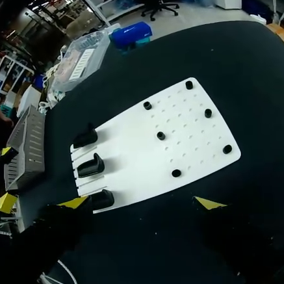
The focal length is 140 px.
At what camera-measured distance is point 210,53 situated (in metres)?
0.22

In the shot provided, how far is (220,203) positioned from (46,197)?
0.43m

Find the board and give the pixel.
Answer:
(191, 142)

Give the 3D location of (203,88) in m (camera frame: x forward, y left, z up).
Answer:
(0.204, -0.103, 0.093)

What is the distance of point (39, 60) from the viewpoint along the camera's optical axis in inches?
87.16

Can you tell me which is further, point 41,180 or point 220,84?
point 41,180

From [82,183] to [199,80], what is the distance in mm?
301

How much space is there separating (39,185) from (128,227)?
13.28 inches

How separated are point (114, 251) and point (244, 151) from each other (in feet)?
0.94

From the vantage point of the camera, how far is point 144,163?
0.693ft

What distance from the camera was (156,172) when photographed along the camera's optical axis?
200mm

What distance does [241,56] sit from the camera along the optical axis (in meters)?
0.19

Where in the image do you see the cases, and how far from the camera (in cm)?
(90, 166), 21.4 cm

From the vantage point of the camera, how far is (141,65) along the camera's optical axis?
277mm

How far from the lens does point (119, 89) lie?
0.28m

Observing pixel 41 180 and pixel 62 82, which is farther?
pixel 62 82

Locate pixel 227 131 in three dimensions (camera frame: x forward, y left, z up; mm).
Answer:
(173, -125, 18)

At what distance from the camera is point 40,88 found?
86.65 inches

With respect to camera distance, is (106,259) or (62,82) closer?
(106,259)
